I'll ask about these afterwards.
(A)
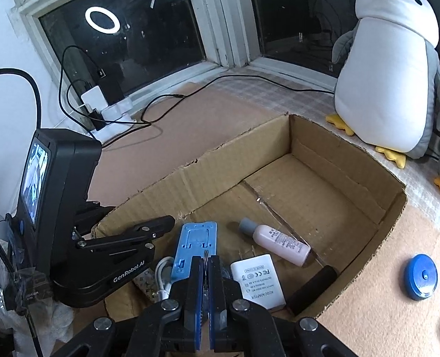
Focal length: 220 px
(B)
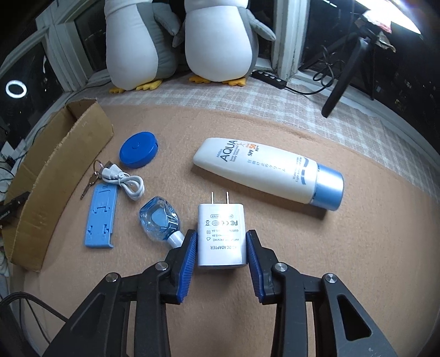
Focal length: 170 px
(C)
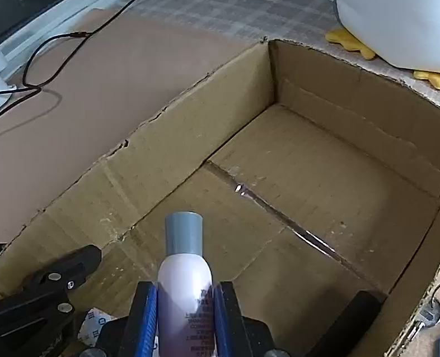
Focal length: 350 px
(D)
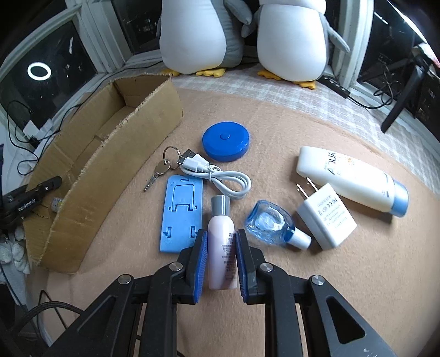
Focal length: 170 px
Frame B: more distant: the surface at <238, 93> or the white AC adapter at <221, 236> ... The surface at <238, 93>
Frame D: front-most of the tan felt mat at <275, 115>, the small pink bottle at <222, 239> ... The small pink bottle
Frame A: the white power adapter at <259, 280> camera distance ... 0.154 meters
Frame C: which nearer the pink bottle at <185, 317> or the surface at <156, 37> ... The pink bottle at <185, 317>
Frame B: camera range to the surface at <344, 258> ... 0.120 meters
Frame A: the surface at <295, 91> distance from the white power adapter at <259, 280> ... 0.395 meters
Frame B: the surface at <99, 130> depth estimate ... 0.177 meters
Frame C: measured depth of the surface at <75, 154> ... 0.284 meters
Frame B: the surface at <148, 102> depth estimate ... 0.250 meters
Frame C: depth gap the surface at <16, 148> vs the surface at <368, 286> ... 0.127 meters
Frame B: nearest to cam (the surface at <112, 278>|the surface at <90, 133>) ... The surface at <112, 278>
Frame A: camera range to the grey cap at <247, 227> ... 0.201 meters
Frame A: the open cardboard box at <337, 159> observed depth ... 0.215 meters
